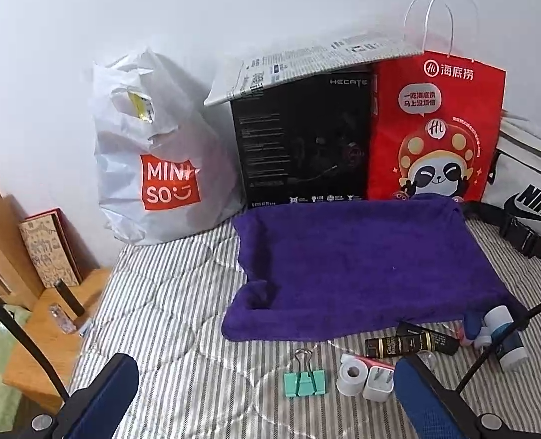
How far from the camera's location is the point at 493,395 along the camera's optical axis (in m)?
0.226

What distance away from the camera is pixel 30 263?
66.5 cm

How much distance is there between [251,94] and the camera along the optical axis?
1.370 feet

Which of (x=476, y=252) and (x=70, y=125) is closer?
(x=476, y=252)

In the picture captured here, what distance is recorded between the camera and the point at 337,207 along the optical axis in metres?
0.472

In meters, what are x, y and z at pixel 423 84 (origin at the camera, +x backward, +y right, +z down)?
(-0.381, 0.222, -0.207)

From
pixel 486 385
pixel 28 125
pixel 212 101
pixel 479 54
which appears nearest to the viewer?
pixel 486 385

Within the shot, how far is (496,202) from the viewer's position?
457 millimetres

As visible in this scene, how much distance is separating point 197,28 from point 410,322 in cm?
55.3

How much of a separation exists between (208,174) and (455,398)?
40.8 cm

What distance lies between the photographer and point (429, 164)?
44.7 cm

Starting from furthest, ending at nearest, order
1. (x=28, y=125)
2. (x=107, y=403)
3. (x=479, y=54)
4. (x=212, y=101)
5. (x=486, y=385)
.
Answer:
(x=28, y=125), (x=479, y=54), (x=212, y=101), (x=486, y=385), (x=107, y=403)

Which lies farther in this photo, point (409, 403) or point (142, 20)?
point (142, 20)

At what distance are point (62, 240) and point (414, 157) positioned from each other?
0.796m

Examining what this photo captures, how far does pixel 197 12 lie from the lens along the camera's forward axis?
1.412 ft

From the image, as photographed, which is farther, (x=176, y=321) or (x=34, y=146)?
(x=34, y=146)

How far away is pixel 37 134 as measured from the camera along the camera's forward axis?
534mm

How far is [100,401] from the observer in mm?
69

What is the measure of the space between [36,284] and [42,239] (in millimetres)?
156

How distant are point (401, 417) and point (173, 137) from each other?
0.407m

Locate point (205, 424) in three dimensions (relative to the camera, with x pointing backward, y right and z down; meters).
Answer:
(-0.251, -0.066, 0.203)

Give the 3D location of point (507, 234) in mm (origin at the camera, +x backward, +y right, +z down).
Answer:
(-416, 409, 8)

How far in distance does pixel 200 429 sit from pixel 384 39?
0.554 m
